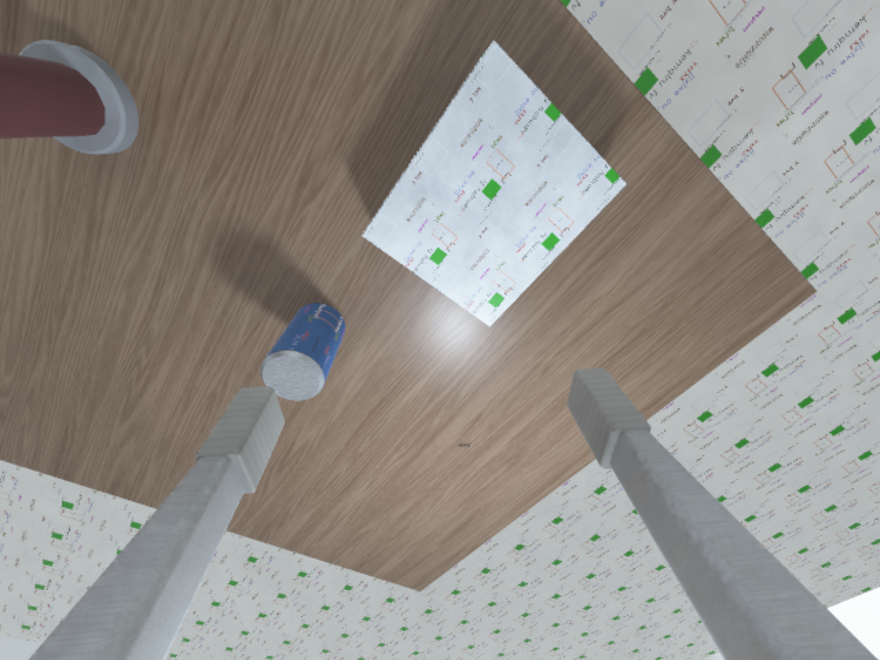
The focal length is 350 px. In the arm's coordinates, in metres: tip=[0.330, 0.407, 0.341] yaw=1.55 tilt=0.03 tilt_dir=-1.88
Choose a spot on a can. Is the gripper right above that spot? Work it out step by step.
Can: at (304, 352)
Where the gripper would land: (426, 220)
Gap right in the picture ≈ -0.130 m
Gap up in the picture ≈ -0.120 m
Picture right, in the arm's axes = (cos(yaw), sin(yaw)) = (cos(1.55), sin(1.55)) = (0.021, 1.000)
Picture up, in the arm's axes = (-sin(yaw), cos(yaw)) = (-1.000, 0.021)
Move = gap right × picture right + gap up × picture up = -0.130 × (0.021, 1.000) + (-0.120) × (-1.000, 0.021) = (0.117, -0.133) m
Goal = tip + move = (0.330, 0.407) + (0.117, -0.133) = (0.447, 0.274) m
Distance to move = √(0.117² + (-0.133)²) = 0.177 m
Lined up (within 0.02 m)? 0.177 ≥ 0.02, so no
